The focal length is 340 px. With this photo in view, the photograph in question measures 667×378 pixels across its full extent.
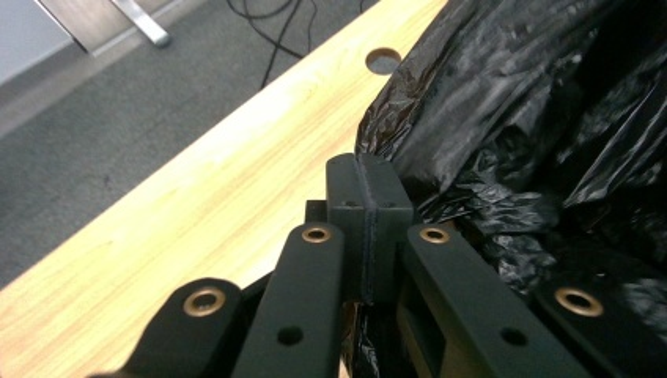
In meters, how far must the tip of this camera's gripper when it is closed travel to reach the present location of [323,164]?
0.296

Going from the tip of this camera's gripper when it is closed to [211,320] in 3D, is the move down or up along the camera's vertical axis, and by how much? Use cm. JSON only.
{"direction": "down", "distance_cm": 2.0}

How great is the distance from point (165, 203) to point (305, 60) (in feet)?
0.861

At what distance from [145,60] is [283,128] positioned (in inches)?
49.60

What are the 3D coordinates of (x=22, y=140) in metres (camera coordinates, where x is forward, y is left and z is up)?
(1.250, 1.146, 0.177)

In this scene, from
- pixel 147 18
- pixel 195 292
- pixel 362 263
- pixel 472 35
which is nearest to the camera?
pixel 195 292

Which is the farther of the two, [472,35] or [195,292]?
[472,35]

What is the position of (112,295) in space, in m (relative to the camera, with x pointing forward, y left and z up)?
(0.359, 0.234, -0.113)

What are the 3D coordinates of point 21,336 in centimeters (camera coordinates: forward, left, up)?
(34.9, 32.0, -15.1)

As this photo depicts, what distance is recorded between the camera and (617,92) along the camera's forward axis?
0.552ft

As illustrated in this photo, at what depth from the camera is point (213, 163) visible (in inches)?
16.41

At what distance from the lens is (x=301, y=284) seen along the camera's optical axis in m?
0.063

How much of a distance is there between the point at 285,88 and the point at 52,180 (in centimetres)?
116.2

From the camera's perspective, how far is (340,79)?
0.455 metres

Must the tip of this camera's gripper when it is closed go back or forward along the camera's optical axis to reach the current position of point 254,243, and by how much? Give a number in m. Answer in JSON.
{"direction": "forward", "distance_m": 0.260}

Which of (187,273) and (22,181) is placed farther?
(22,181)

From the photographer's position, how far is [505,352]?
0.160ft

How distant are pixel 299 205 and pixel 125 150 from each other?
1.085 metres

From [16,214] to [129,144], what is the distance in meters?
0.419

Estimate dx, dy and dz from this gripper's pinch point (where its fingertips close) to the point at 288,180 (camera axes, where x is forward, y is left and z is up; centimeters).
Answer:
(28.8, 6.2, 1.2)

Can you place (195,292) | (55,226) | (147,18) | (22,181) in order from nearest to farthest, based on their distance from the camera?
1. (195,292)
2. (55,226)
3. (22,181)
4. (147,18)

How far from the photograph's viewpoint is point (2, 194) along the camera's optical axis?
1.163 m

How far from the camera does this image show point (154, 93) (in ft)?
4.265

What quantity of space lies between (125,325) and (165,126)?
3.392 feet

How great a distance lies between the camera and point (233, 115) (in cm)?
44.5

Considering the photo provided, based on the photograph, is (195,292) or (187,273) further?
(187,273)

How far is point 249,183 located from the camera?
0.402 m
